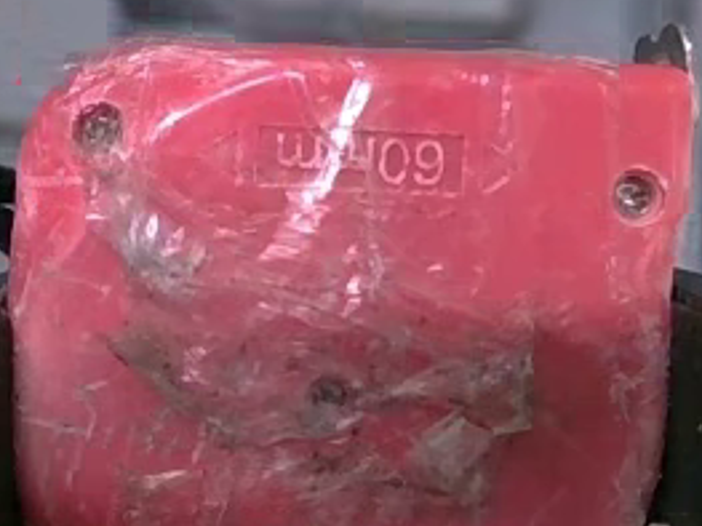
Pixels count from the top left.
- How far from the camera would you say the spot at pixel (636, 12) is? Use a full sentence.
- The range from the camera to the spot at pixel (636, 12) is 124 mm.
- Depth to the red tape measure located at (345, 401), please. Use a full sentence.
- The camera is separated from the red tape measure located at (345, 401) by 85 mm.
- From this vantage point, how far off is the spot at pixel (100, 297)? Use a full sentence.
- In this image, the depth of the spot at pixel (100, 297) is roughly 83 mm.
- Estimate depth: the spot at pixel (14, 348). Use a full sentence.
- The estimated depth of the spot at pixel (14, 348) from the camera is 85 mm.
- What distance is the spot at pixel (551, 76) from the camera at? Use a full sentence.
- The spot at pixel (551, 76) has a depth from the camera of 85 mm.
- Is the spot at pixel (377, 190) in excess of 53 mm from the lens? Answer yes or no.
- yes
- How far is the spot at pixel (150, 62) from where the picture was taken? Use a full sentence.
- The distance from the camera to the spot at pixel (150, 62) is 83 mm.
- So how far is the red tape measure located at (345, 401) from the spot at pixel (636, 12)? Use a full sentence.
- The actual distance between the red tape measure located at (345, 401) and the spot at pixel (636, 12) is close to 65 mm.
